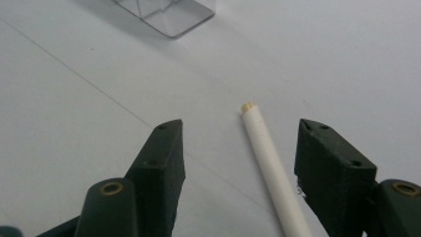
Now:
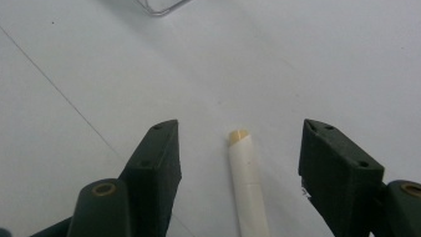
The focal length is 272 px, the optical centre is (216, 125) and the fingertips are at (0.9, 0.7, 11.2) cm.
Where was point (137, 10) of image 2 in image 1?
[157, 36]
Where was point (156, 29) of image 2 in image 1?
[173, 48]
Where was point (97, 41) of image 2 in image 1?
[129, 59]
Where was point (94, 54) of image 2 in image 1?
[128, 67]
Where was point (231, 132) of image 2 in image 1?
[242, 106]
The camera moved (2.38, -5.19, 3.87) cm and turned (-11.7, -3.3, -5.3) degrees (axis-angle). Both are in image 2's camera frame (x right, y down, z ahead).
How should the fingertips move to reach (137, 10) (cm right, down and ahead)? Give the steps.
In image 1: (157, 36)
Lens distortion: small
Corrected for the turn = (157, 36) rotated by (11.7, 3.3, 5.3) degrees = (180, -34)
Disparity in y = -34 - 10 = -44 px
Pixels from centre = -34 - 125 = -159 px
Depth = (focal length * move down - pixels from centre * move ahead) / disparity = (272 * (-5.19) - (-159) * 3.87) / (-44) = (-1411.68 - (-615.33)) / (-44) = -796.35 / (-44) = 18.1 cm
Right of the camera = (x - centre x) * depth / focal length = (137 - 216) * 18.1 / 272 = -5.3 cm
Down from the camera = (y - centre y) * depth / focal length = (10 - 125) * 18.1 / 272 = -7.7 cm
Offset = (right, down, depth) - fingertips = (-5.3, -7.7, 18.1) - (0.9, 0.7, 11.2) = (-6.2, -8.4, 6.9) cm
If I closed now, would that point be between the fingertips? no
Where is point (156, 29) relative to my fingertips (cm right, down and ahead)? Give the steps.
In image 1: (173, 48)
Lens distortion: small
Corrected for the turn = (173, 48) rotated by (11.7, 3.3, 5.3) degrees = (197, -19)
Disparity in y = -19 - 29 = -48 px
Pixels from centre = -19 - 125 = -144 px
Depth = (focal length * move down - pixels from centre * move ahead) / disparity = (272 * (-5.19) - (-144) * 3.87) / (-48) = (-1411.68 - (-557.28)) / (-48) = -854.4 / (-48) = 17.8 cm
Right of the camera = (x - centre x) * depth / focal length = (156 - 216) * 17.8 / 272 = -3.9 cm
Down from the camera = (y - centre y) * depth / focal length = (29 - 125) * 17.8 / 272 = -6.3 cm
Offset = (right, down, depth) - fingertips = (-3.9, -6.3, 17.8) - (0.9, 0.7, 11.2) = (-4.8, -7.0, 6.6) cm
If I closed now, would that point be between the fingertips? no
